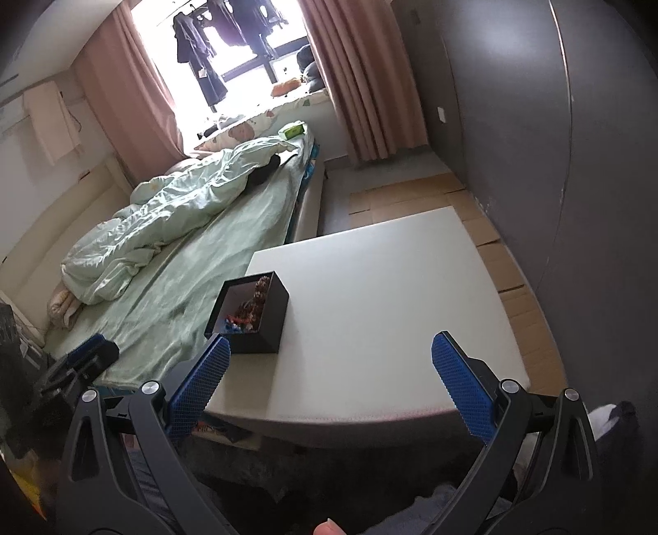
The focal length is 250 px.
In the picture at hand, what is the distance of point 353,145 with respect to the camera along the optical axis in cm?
166.9

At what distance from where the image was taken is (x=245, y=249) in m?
0.60

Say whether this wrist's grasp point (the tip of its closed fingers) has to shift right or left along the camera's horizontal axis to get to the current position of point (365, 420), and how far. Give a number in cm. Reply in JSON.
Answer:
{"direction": "right", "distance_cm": 3.8}

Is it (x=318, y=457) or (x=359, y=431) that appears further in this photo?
(x=318, y=457)

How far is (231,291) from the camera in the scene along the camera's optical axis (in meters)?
0.43

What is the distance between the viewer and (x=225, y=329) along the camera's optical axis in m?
0.38

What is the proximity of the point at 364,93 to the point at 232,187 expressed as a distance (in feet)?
3.71

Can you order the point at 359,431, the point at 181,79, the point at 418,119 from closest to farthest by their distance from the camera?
the point at 359,431 < the point at 418,119 < the point at 181,79

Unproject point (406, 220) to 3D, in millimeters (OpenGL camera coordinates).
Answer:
(148, 85, -473)

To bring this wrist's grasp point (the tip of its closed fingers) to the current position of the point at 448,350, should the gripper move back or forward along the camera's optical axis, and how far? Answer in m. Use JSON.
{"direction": "back", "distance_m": 0.038}

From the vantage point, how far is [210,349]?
93 millimetres

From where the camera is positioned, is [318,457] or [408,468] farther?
[318,457]

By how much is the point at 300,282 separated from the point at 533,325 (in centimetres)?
74.7

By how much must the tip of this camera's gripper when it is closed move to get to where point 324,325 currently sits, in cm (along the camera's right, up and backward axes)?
(-0.9, -5.3, -23.3)

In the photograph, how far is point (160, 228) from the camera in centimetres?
82.7

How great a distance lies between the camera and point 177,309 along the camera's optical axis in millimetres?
510

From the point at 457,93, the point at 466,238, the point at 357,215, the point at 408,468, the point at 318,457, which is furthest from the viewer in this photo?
the point at 357,215

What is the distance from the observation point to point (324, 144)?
70.49 inches

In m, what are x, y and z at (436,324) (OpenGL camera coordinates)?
(0.137, -0.078, -0.298)

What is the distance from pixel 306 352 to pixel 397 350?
12.5cm

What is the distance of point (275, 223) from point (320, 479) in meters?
0.75

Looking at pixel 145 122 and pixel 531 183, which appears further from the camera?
pixel 145 122

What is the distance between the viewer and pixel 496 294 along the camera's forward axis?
11.31 inches

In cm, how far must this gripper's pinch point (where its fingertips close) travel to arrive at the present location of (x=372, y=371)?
18.9

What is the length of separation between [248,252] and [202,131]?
2303 mm

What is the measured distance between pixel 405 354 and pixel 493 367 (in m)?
0.11

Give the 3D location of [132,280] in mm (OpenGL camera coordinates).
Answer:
(-784, -64, -778)
